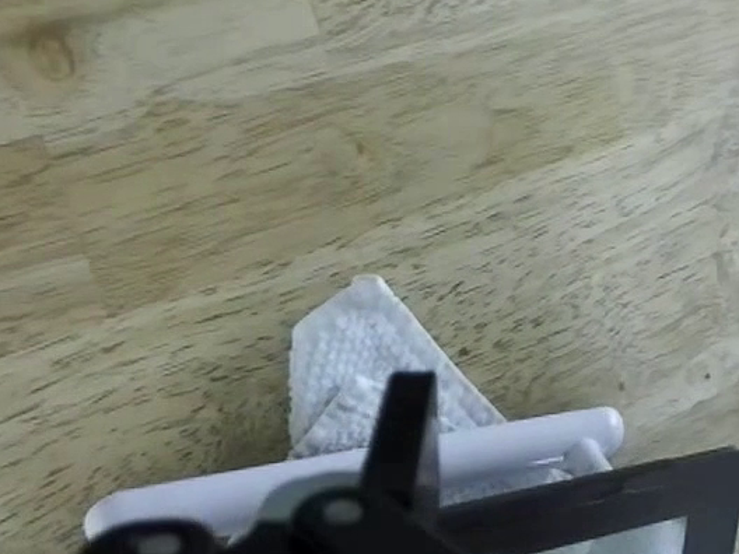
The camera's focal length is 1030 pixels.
Q1. Which is at a greater distance from the camera, pixel 720,329 or pixel 318,274? Tell me briefly.
A1. Pixel 720,329 sits farther back.

Q2. Tell me how far it is between the handle at 536,439 and pixel 720,329. Tell me briefly.
A2. Best guess: 11.8 cm.

Q3. Measure the straight-line distance from pixel 372,59 to pixel 319,365. Tell me briefly.
A3. ~11.3 cm

